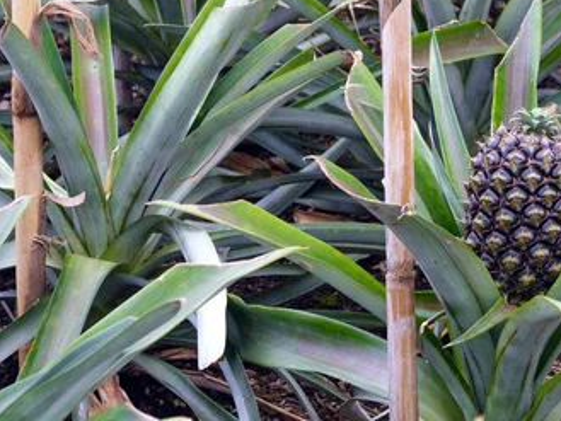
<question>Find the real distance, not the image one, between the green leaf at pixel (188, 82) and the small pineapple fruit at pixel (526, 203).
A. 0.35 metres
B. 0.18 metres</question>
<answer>A</answer>
